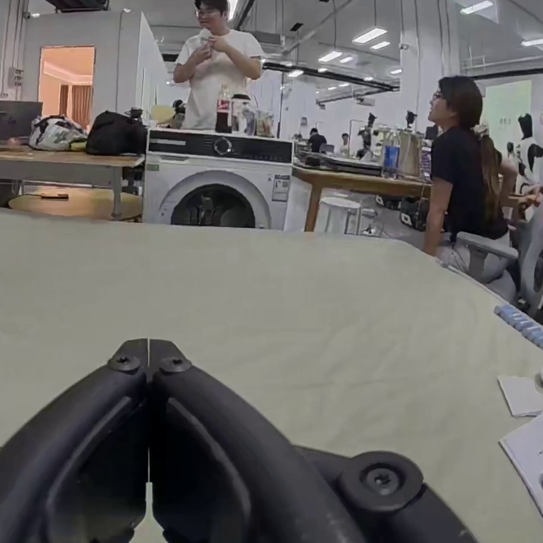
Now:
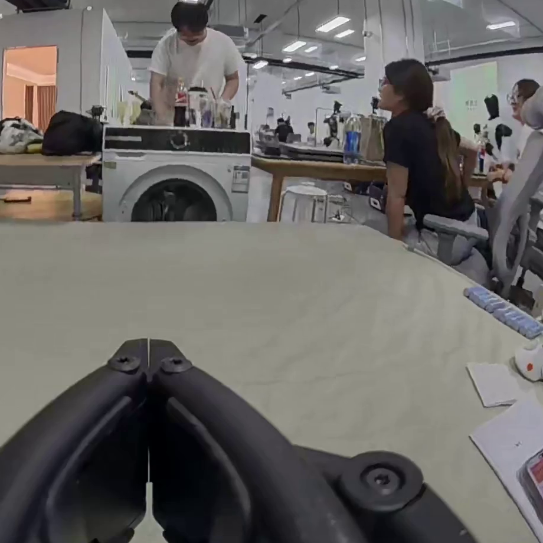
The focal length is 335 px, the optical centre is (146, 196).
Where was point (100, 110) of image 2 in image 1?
[138, 112]
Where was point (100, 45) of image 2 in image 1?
[137, 47]
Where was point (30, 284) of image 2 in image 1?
[79, 280]
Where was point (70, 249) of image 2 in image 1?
[115, 249]
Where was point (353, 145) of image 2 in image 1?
[392, 160]
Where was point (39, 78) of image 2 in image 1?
[76, 77]
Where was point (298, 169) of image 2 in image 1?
[335, 180]
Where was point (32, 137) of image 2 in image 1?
[76, 136]
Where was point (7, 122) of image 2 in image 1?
[52, 120]
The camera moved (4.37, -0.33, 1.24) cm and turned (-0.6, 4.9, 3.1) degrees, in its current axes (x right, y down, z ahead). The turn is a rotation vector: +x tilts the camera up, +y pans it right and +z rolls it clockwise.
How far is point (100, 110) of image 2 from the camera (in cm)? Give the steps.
Match in image 1: (138, 112)
Lens distortion: small
Corrected for the turn = (138, 112) rotated by (0.6, -4.9, -3.1) degrees = (104, 109)
Parallax in x = 104 - 100 = 4 px, too small to triangulate
Depth by eye ≈ 256.4 cm
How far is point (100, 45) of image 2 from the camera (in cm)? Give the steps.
Match in image 1: (137, 47)
Lens distortion: too large to triangulate
Depth by eye ≈ 584.4 cm
